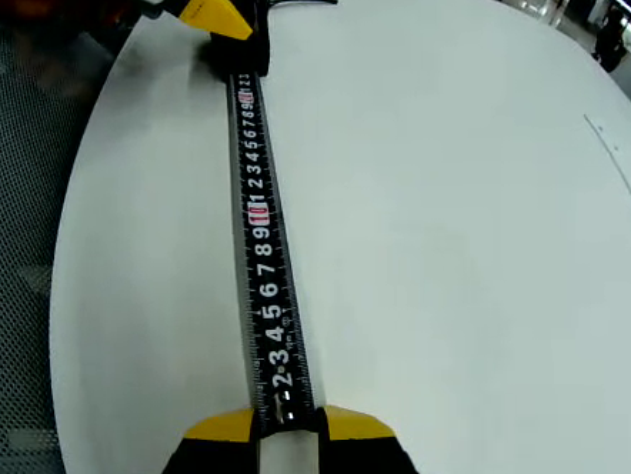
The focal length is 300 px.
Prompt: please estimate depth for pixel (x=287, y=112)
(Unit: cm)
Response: About 20.0 centimetres.

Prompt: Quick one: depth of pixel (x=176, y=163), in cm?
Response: About 17.6 centimetres.

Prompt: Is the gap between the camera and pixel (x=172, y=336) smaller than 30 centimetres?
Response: Yep.

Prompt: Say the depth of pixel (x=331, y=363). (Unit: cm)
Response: About 13.1 centimetres.

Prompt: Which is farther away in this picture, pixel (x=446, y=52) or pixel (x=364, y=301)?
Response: Pixel (x=446, y=52).

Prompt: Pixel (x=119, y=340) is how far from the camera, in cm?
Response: About 12.6 centimetres.

